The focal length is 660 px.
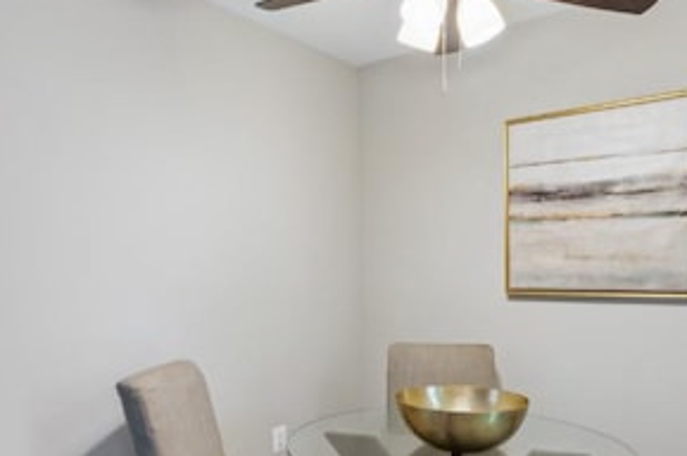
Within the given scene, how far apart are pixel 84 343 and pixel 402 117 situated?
6.28 feet

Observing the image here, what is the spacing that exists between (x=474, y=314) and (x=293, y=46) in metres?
1.52

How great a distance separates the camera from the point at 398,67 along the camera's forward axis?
345 cm

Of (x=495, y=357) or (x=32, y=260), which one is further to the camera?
(x=495, y=357)

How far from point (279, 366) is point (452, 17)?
5.58 ft

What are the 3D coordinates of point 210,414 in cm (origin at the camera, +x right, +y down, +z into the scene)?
(-46, 64, 219)

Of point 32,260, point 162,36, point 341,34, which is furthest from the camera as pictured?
point 341,34

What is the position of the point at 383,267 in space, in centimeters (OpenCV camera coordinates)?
(21, 22, 340)

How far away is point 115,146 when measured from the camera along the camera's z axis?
241cm

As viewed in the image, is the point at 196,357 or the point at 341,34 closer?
the point at 196,357

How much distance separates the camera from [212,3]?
2.84 m

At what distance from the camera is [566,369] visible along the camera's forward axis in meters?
2.75

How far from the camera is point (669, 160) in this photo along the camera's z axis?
2564mm

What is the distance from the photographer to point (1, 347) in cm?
201

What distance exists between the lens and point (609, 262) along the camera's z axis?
2675mm

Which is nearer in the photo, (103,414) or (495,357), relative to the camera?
(103,414)

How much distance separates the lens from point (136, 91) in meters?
2.51

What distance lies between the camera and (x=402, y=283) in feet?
10.9

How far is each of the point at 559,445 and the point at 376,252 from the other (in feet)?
5.26

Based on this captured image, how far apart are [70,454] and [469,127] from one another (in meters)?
2.19

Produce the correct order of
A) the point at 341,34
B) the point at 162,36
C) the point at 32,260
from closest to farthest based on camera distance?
the point at 32,260
the point at 162,36
the point at 341,34

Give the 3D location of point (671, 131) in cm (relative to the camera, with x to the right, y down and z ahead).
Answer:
(124, -35, 257)

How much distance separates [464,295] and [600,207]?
2.38ft
